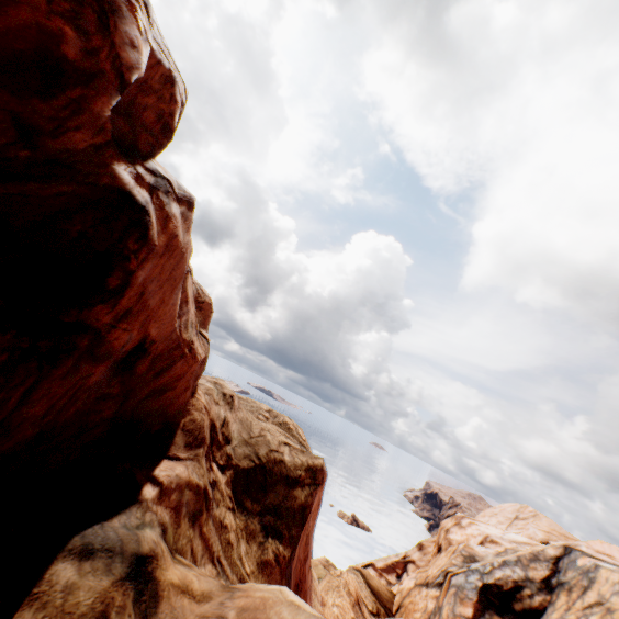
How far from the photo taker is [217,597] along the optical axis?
611 cm

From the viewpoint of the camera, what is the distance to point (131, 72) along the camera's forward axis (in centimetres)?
537

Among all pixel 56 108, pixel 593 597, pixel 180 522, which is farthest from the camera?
pixel 593 597

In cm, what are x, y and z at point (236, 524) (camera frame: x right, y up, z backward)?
(-231, -677, -1072)

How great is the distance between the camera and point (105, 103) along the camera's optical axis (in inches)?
197

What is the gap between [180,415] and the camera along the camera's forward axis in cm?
1018

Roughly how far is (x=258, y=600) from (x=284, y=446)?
8.51 metres

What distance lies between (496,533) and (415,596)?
8814 millimetres

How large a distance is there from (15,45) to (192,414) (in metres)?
9.01

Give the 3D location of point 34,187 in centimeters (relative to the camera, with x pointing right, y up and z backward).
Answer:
(-370, 163, -469)

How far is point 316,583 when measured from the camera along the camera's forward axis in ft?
54.7

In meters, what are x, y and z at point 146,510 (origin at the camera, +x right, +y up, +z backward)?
(-3.24, -4.01, -6.73)

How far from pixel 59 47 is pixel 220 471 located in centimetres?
1129

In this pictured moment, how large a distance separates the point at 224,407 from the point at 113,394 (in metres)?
7.48

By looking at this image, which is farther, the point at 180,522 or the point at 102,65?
the point at 180,522

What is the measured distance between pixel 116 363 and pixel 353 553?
89.8 m

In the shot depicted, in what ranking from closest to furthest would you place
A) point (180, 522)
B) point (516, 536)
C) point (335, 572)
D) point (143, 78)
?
point (143, 78) → point (180, 522) → point (335, 572) → point (516, 536)

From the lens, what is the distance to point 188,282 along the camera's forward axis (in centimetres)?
1015

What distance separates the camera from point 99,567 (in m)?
5.03

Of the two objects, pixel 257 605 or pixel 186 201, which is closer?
pixel 257 605

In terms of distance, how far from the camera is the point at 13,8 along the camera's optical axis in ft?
11.9

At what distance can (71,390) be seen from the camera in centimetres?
617
